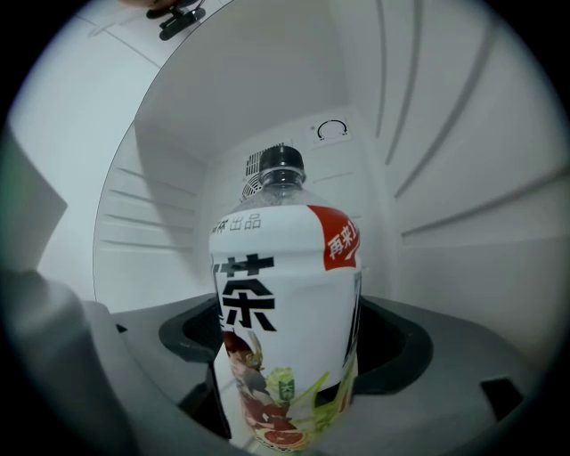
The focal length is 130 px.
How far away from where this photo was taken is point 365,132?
6.00 inches

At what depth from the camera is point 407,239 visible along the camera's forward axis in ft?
0.339

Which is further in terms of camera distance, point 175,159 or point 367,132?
point 175,159

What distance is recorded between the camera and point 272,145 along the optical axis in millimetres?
225

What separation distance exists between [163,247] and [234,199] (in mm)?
168

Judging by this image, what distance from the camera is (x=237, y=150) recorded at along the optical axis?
0.862 ft

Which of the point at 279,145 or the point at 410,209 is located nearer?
the point at 410,209

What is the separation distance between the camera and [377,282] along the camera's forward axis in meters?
0.137

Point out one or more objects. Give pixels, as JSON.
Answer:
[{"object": "drink", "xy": [285, 321]}]

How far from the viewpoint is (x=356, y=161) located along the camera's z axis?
16.0 cm

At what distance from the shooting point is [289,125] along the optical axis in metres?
0.212

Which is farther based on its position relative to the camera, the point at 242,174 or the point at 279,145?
the point at 242,174

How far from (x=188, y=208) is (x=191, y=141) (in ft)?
0.488

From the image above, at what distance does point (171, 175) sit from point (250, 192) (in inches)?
7.34

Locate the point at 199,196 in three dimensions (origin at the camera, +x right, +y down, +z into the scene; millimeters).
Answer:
(-204, -76, 281)

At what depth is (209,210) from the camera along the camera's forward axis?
0.897 feet

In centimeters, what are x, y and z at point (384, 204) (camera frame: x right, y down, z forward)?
(11.6, -2.9, 13.9)

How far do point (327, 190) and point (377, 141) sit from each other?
0.297ft
